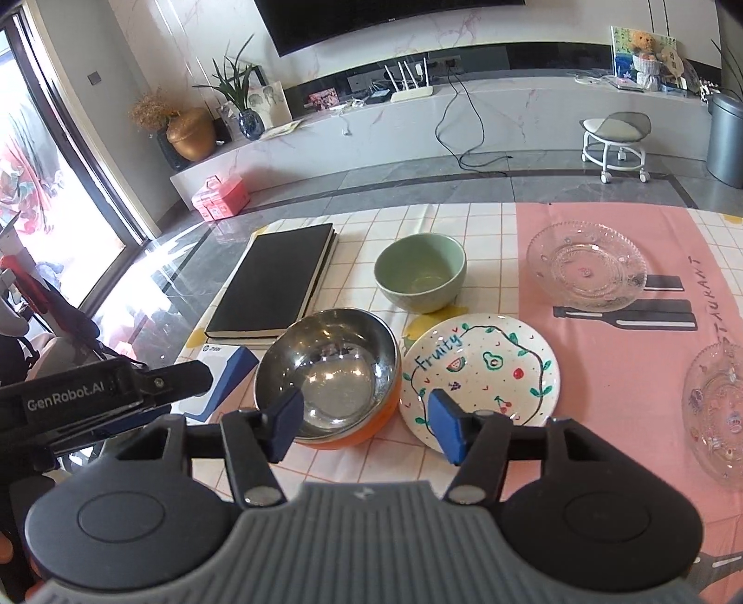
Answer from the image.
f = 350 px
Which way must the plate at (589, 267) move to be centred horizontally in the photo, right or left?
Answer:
left
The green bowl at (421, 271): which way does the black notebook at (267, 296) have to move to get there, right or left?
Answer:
right
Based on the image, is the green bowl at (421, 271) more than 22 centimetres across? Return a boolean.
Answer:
false
